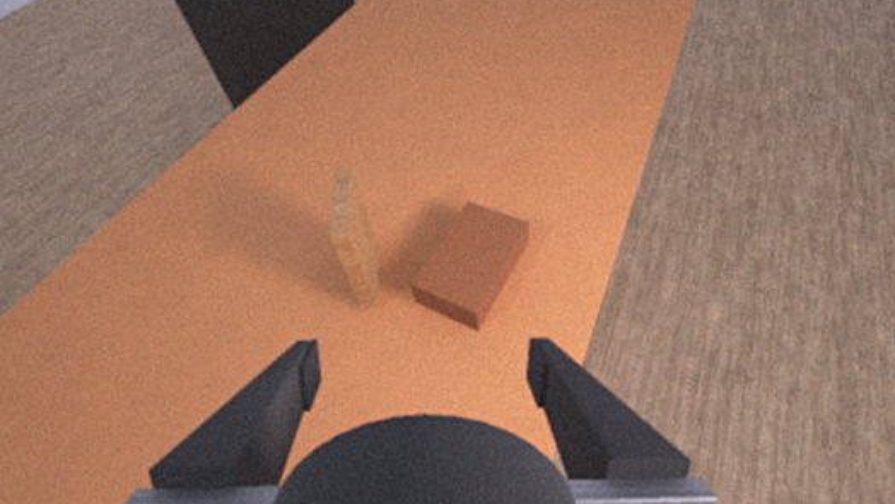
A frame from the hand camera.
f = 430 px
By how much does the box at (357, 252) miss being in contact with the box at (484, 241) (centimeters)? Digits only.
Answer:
5
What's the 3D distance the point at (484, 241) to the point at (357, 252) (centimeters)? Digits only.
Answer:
16
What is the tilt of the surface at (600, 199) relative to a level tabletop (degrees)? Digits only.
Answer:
0
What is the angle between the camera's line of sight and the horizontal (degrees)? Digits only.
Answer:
53
